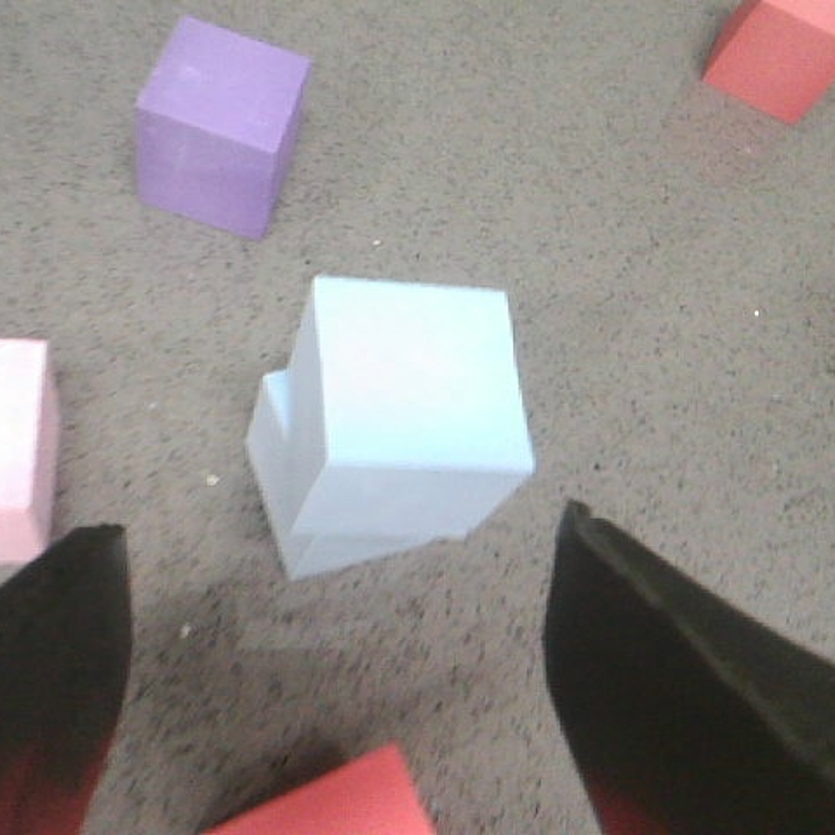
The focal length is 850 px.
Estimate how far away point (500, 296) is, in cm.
25.7
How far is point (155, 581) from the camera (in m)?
0.313
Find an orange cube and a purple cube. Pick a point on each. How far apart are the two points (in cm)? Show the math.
Orange cube: at (781, 51), depth ≈ 49.1 cm
Purple cube: at (218, 113), depth ≈ 34.9 cm
Difference in the image plane ≈ 31.2 cm
Depth difference = 49.1 - 34.9 = 14.2 cm
Distance = sqrt(difference in the image plane^2 + depth difference^2) = sqrt(31.2^2 + 14.2^2) = 34.3 cm
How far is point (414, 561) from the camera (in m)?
0.338
